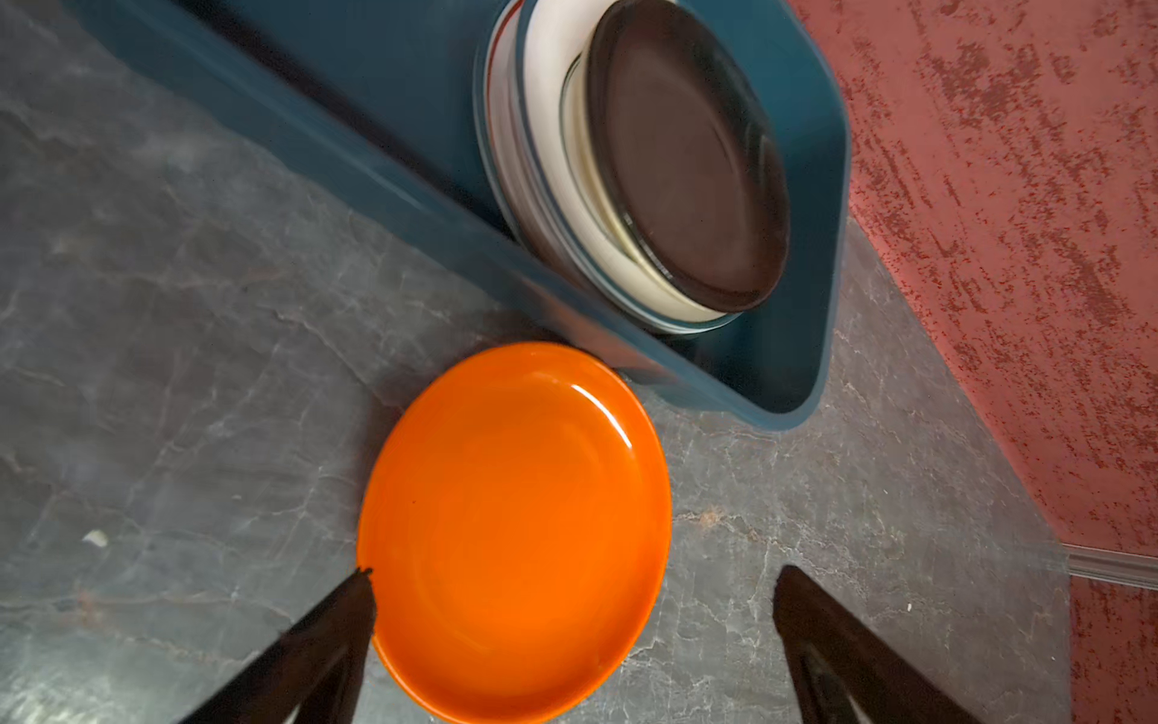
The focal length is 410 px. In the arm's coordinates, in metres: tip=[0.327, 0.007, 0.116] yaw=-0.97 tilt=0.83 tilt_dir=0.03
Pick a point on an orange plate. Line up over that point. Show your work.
Orange plate: at (516, 523)
Going straight down, the gripper lands at: (459, 531)
Offset right in the image: about 0.027 m
Offset up in the image: about 0.001 m
Image right, in the arm's axes = (cos(yaw), sin(yaw)) = (cos(-0.97), sin(-0.97)) = (0.565, -0.825)
Image up, in the arm's axes = (-sin(yaw), cos(yaw)) = (0.825, 0.565)
Move = offset right * image right + offset up * image up = 0.027 * (0.565, -0.825) + 0.001 * (0.825, 0.565) = (0.016, -0.022) m
New position = tip + move = (0.327, 0.007) + (0.016, -0.022) = (0.343, -0.015) m
Distance to move = sqrt(0.016^2 + (-0.022)^2) = 0.027 m
Lined up before the move (within 0.02 m)? 0.027 >= 0.02, so no
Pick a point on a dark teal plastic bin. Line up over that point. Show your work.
Dark teal plastic bin: at (339, 81)
Going straight down, the gripper lands at: (459, 531)
Offset right in the image: about -0.062 m
Offset up in the image: about 0.178 m
Image right, in the arm's axes = (cos(yaw), sin(yaw)) = (cos(-0.97), sin(-0.97)) = (0.565, -0.825)
Image up, in the arm's axes = (-sin(yaw), cos(yaw)) = (0.825, 0.565)
Move = offset right * image right + offset up * image up = -0.062 * (0.565, -0.825) + 0.178 * (0.825, 0.565) = (0.112, 0.152) m
New position = tip + move = (0.327, 0.007) + (0.112, 0.152) = (0.439, 0.159) m
Distance to move = sqrt(0.112^2 + 0.152^2) = 0.189 m
Lined up before the move (within 0.02 m)? 0.189 >= 0.02, so no
